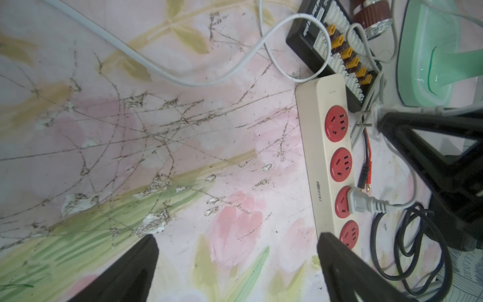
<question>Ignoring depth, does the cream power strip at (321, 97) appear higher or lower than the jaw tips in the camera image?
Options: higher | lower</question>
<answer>higher</answer>
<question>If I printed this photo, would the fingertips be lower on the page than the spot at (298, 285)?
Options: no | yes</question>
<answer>no</answer>
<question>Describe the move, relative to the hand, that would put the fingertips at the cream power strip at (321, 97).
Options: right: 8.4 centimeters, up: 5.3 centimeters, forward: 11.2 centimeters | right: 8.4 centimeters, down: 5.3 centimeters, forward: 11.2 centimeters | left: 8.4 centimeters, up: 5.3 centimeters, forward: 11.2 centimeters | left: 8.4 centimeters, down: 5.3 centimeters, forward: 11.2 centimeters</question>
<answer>right: 8.4 centimeters, up: 5.3 centimeters, forward: 11.2 centimeters</answer>
